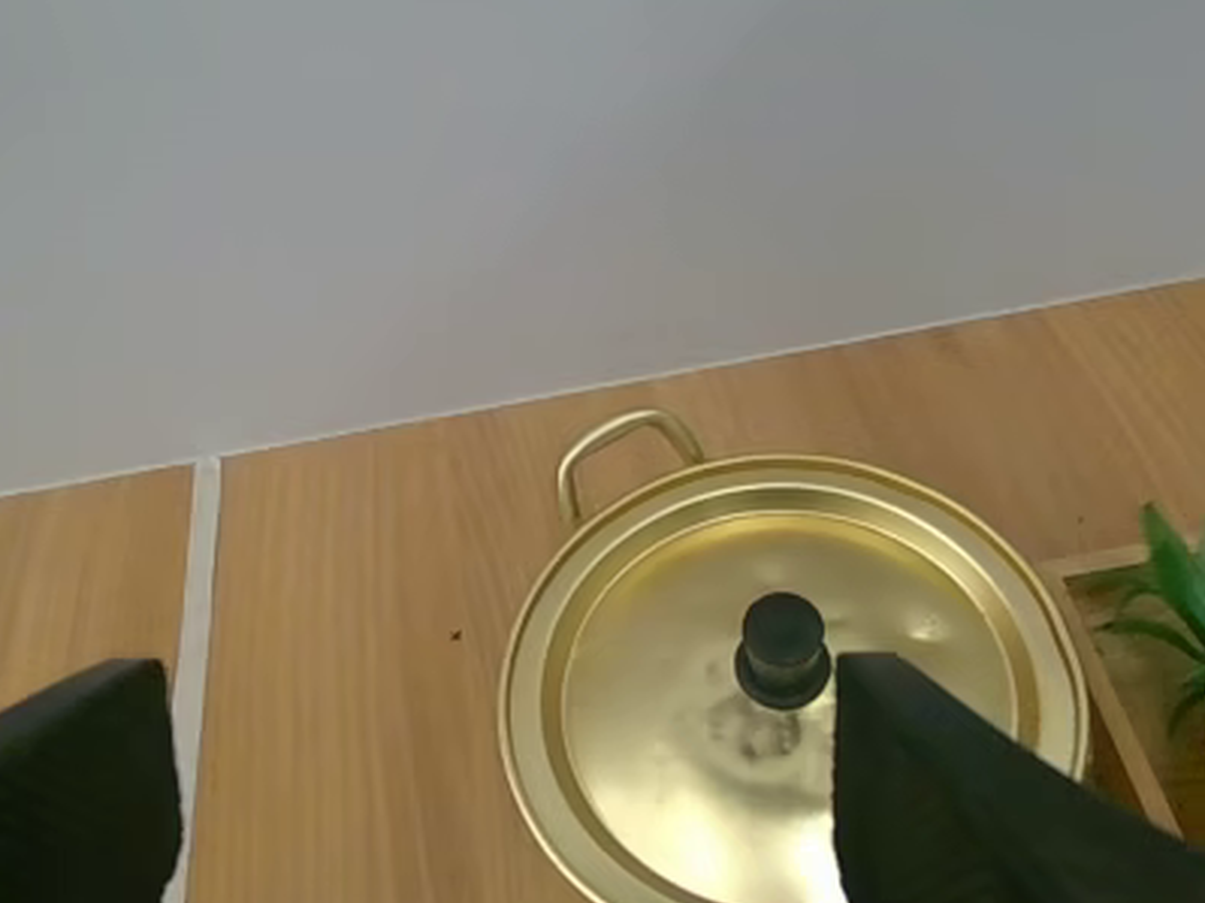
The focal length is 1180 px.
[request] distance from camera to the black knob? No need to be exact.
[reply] 325 millimetres
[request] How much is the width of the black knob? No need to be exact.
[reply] 25 millimetres
